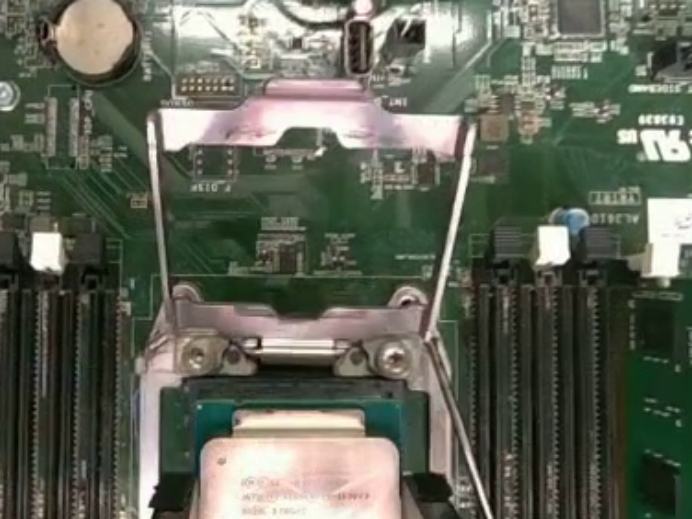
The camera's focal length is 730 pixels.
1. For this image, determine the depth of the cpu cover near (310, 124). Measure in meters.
0.136 m from the camera.
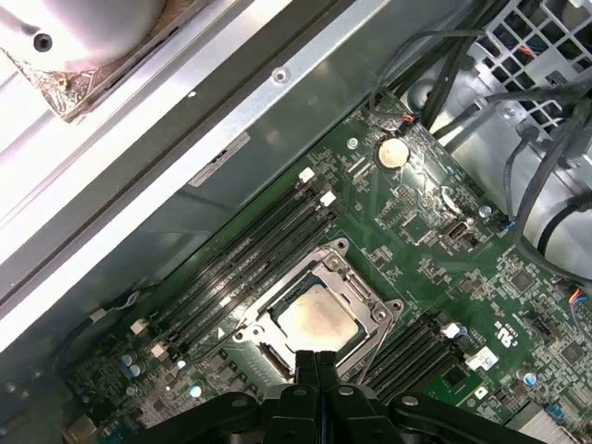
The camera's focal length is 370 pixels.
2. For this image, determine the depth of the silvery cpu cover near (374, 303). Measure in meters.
0.246 m from the camera.
